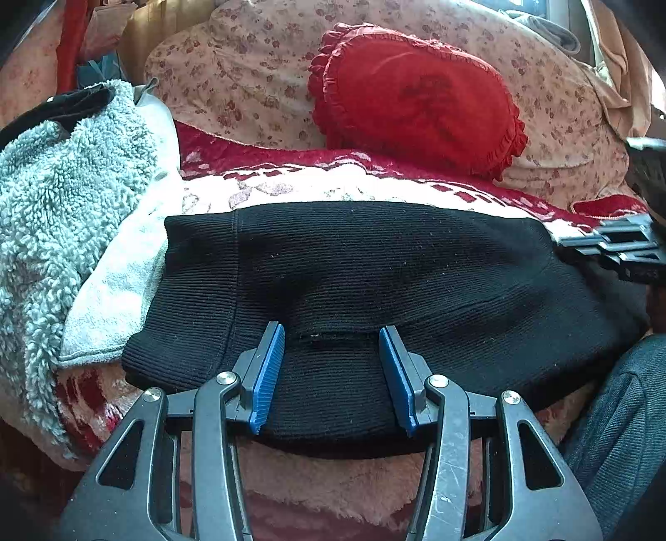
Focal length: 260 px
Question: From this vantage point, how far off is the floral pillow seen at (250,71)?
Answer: 437 millimetres

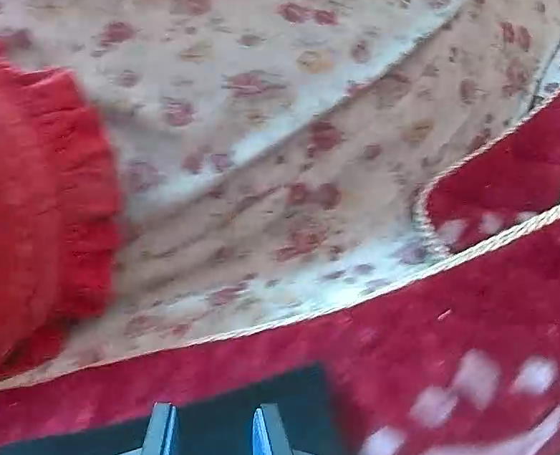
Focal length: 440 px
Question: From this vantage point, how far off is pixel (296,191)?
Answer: 371 millimetres

